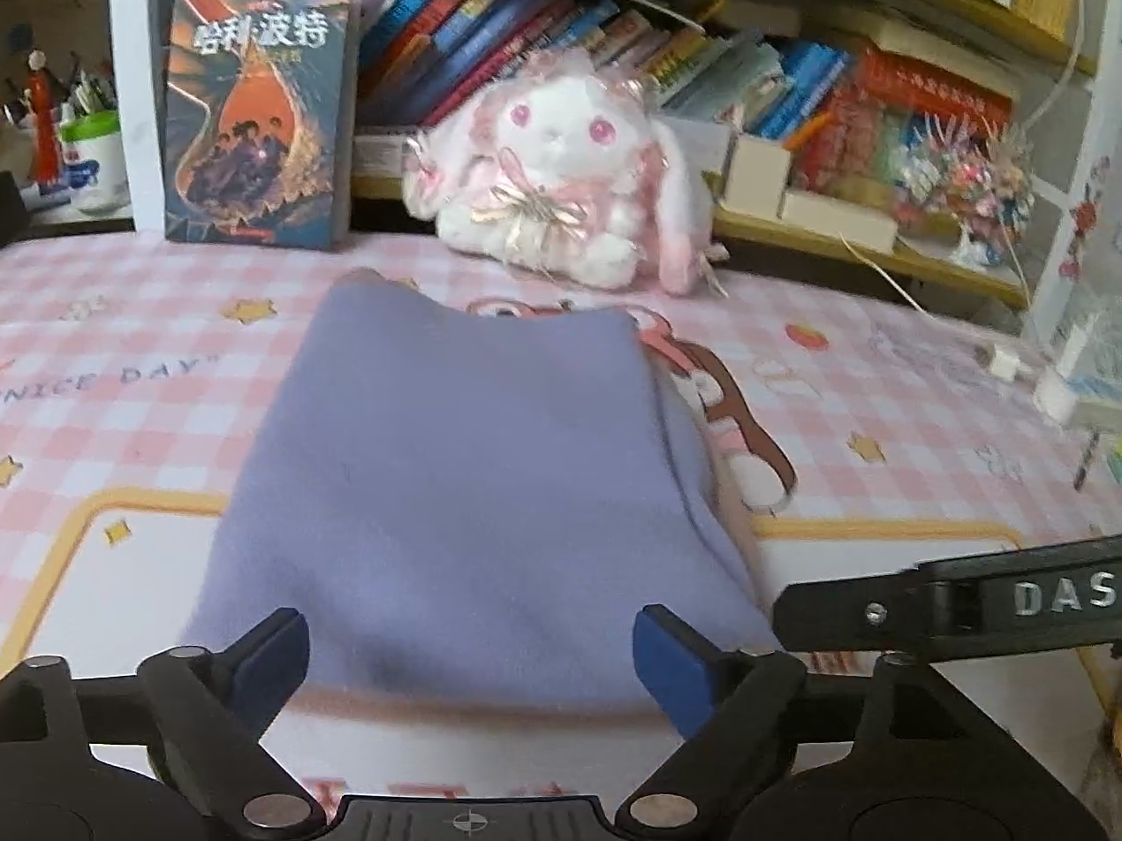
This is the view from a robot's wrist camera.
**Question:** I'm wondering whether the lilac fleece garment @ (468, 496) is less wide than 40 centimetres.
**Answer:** yes

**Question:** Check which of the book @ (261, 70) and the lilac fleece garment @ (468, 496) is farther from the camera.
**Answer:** the book

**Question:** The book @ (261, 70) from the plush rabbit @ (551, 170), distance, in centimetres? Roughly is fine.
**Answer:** about 24 centimetres

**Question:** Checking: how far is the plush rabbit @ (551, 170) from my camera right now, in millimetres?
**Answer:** about 438 millimetres

